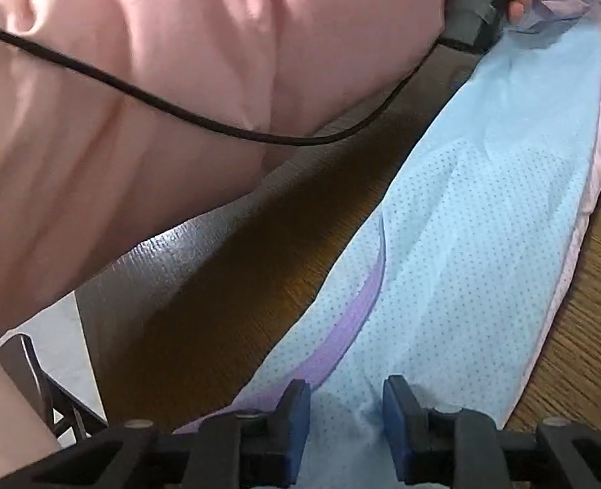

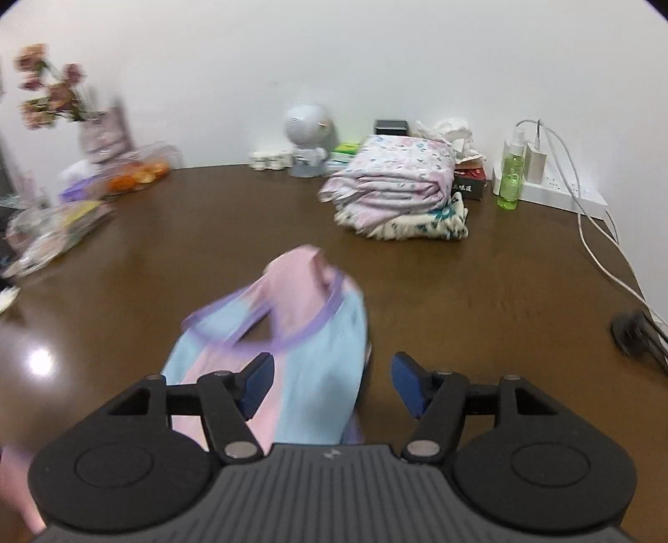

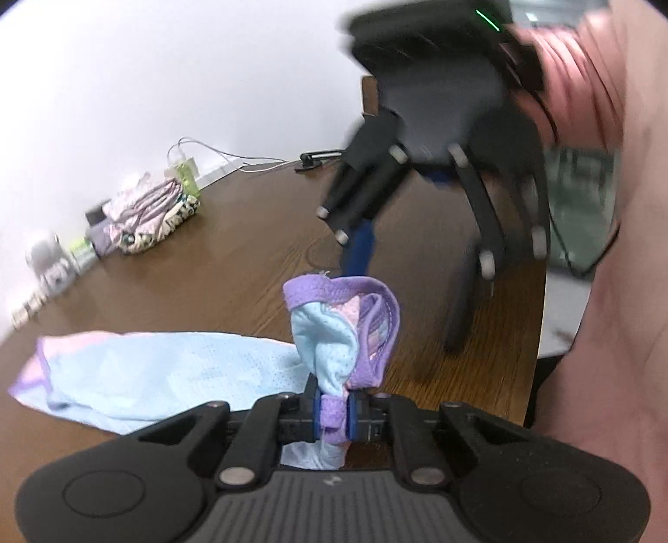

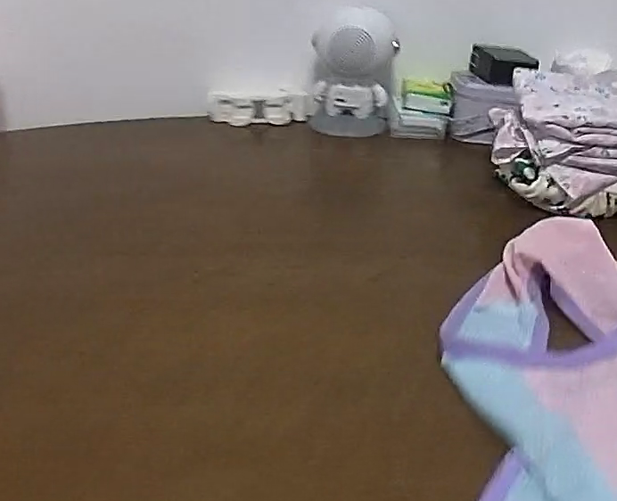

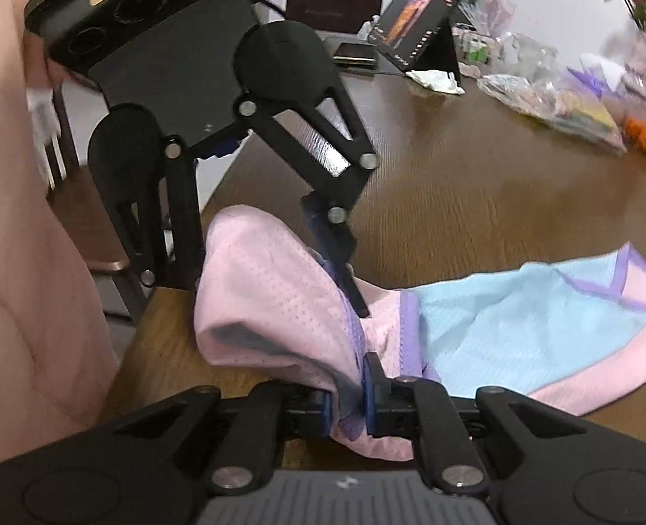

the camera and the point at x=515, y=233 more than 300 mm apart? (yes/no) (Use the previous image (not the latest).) yes
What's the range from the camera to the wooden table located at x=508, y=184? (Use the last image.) The z-distance from the camera to the wooden table located at x=508, y=184 is 365 mm.
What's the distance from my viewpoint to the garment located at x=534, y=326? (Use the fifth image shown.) The camera sees the garment located at x=534, y=326 at a depth of 220 mm.
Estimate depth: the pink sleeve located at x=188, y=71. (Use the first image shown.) The pink sleeve located at x=188, y=71 sits 197 mm from the camera.
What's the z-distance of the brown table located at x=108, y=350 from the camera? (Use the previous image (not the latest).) The brown table located at x=108, y=350 is at a depth of 364 mm.
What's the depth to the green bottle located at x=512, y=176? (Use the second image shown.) From the lens, the green bottle located at x=512, y=176 is about 383 mm away.
